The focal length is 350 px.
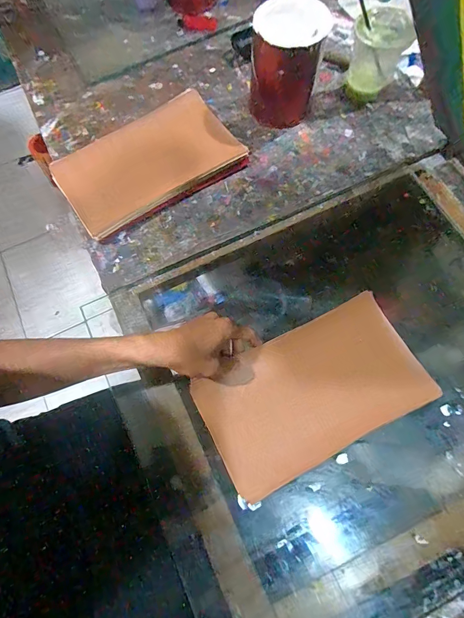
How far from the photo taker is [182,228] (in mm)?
545

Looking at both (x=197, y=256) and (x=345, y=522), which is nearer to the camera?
(x=345, y=522)

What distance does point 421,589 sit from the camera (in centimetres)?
38.7

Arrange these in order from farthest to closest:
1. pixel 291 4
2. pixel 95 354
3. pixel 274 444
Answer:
pixel 291 4 > pixel 274 444 > pixel 95 354

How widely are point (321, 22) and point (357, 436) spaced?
55.0 cm

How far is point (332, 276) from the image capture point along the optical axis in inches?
21.20

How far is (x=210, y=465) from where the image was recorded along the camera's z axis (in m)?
0.438

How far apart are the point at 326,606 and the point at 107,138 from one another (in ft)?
2.307

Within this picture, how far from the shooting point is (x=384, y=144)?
600 millimetres

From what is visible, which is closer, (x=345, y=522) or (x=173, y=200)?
(x=345, y=522)

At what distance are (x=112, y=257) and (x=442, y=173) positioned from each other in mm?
551

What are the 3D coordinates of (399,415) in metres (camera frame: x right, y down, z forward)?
(0.205, 0.131, 0.438)

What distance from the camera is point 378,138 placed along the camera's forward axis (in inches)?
23.84

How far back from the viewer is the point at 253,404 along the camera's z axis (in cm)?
44.4

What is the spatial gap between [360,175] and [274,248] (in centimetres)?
19.0

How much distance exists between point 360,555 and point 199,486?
0.199 m

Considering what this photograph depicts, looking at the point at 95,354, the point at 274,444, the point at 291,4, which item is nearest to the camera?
the point at 95,354

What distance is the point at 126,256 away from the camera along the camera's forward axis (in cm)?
52.9

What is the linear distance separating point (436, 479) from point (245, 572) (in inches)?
9.89

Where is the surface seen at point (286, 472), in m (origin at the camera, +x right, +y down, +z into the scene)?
(0.064, 0.194, 0.412)

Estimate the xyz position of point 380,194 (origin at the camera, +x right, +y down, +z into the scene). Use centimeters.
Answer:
(23.6, -18.1, 57.7)

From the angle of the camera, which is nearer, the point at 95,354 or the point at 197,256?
the point at 95,354

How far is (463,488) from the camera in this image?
0.424 metres
